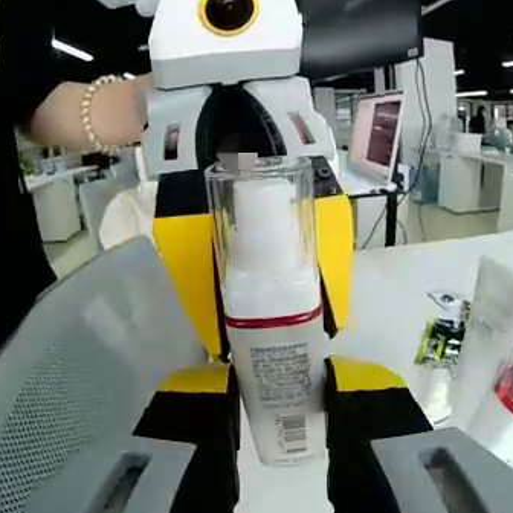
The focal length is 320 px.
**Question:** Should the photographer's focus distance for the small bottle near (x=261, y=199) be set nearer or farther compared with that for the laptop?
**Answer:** nearer

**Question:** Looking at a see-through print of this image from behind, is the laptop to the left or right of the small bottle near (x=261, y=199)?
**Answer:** left

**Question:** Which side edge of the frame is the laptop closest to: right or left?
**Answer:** right

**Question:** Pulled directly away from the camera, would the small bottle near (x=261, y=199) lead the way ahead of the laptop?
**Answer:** no

